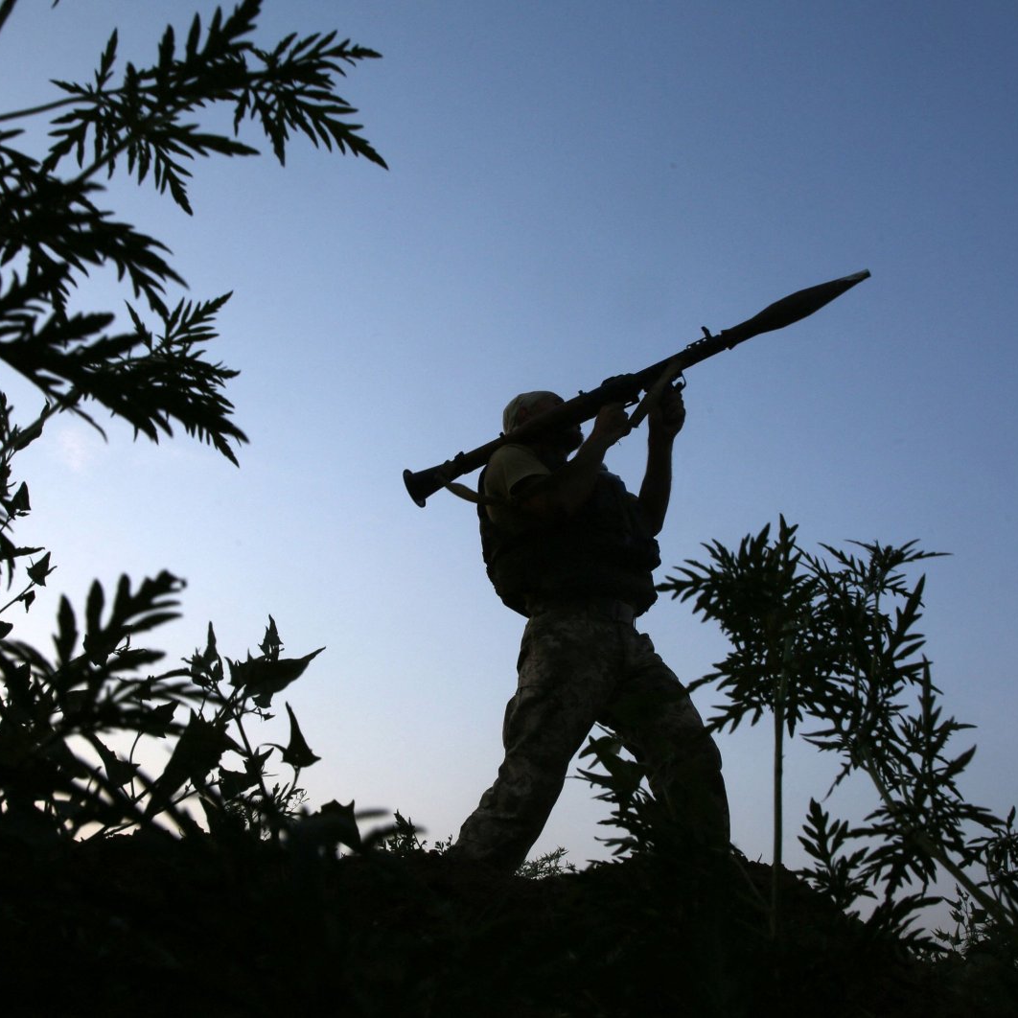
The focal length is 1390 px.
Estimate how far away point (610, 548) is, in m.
4.244
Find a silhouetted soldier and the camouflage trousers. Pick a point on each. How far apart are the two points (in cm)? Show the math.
Silhouetted soldier: at (582, 626), depth ≈ 413.0 cm
Camouflage trousers: at (561, 721), depth ≈ 399.9 cm
Difference across the image ≈ 27.0 cm
Depth difference = 413.0 - 399.9 = 13.1 cm
Distance = √(difference across the image² + depth difference²) = √(27.0² + 13.1²) = 30.0 cm
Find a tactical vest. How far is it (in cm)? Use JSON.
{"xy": [576, 552], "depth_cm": 422.5}
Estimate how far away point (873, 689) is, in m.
1.858
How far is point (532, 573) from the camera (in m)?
4.244
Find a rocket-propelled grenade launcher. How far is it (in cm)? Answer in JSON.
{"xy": [635, 383], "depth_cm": 459.5}
